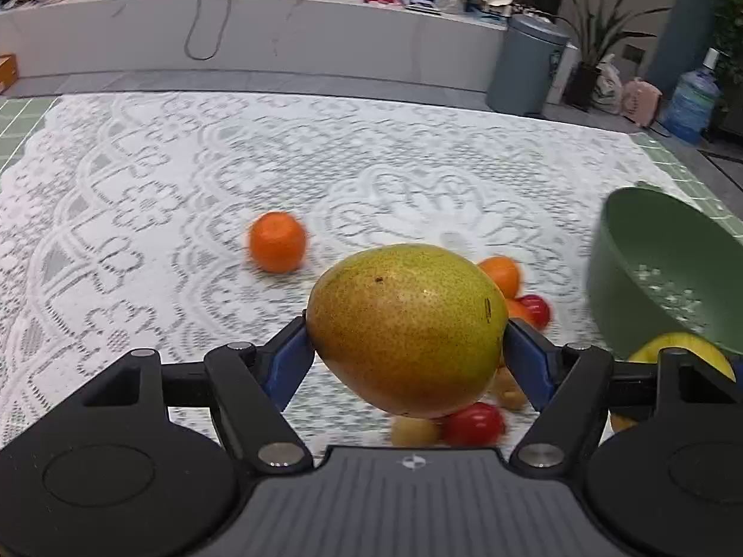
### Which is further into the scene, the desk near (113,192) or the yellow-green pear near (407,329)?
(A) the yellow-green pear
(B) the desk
B

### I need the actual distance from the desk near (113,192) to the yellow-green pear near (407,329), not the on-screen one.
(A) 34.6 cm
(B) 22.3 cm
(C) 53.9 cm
A

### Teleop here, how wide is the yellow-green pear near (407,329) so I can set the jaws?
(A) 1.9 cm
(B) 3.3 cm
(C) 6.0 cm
C

